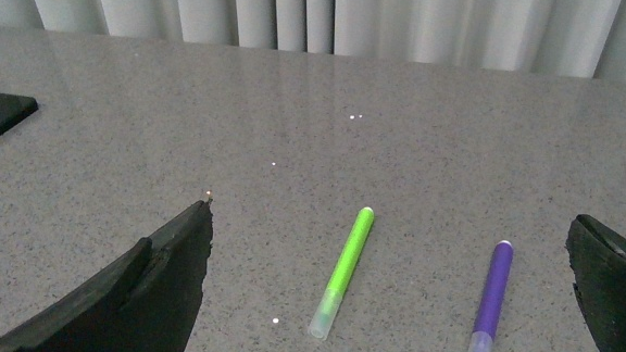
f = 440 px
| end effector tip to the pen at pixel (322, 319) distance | 25 centimetres. |
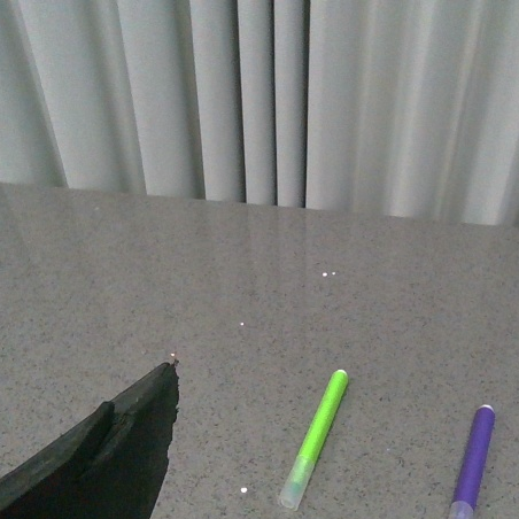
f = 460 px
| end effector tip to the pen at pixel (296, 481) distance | 26 centimetres. |
